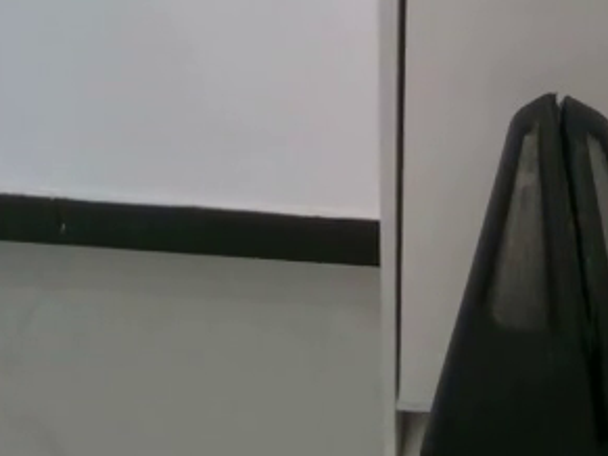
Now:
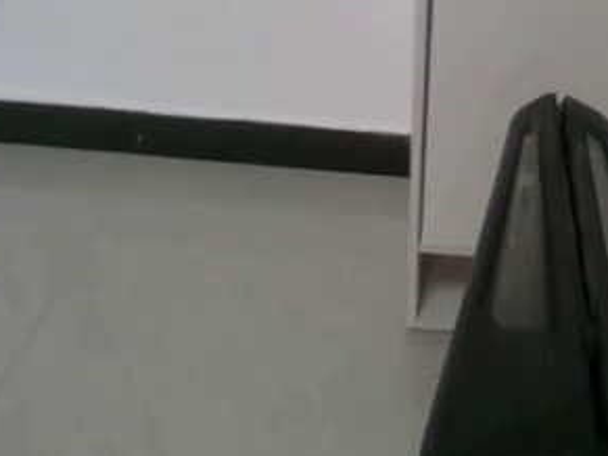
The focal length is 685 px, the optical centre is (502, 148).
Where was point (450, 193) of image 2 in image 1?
[428, 354]
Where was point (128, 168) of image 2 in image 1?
[48, 264]
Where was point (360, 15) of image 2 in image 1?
[322, 86]
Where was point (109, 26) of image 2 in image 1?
[12, 100]
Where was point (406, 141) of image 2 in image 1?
[375, 226]
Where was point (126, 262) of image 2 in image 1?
[32, 396]
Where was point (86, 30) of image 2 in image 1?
out of view
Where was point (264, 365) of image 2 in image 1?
out of view
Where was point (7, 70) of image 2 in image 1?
out of view
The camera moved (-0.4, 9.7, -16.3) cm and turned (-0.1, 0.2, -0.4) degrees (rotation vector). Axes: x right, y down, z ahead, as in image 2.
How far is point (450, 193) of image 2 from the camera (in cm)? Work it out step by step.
Same point in image 1: (428, 354)
Lens distortion: small
With the camera's turn undone = (428, 354) rotated by (0.1, -0.2, 0.4) degrees = (424, 352)
Shift in y = 352 - 193 = 159 px
Pixels from centre = 352 - 148 = 204 px
Depth = (focal length * move down - pixels from centre * move ahead) / shift = (685 * 9.7 - 204 * (-16.3)) / 159 = (6644.5 - (-3325.2)) / 159 = 9969.7 / 159 = 62.7 cm
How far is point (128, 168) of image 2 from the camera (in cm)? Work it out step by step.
Same point in image 1: (48, 264)
Lens distortion: small
With the camera's turn undone = (48, 264) rotated by (0.1, -0.2, 0.4) degrees = (44, 260)
Shift in y = 260 - 168 = 92 px
Pixels from centre = 260 - 148 = 112 px
Depth = (focal length * move down - pixels from centre * move ahead) / shift = (685 * 9.7 - 112 * (-16.3)) / 92 = (6644.5 - (-1825.6)) / 92 = 8470.1 / 92 = 92.1 cm
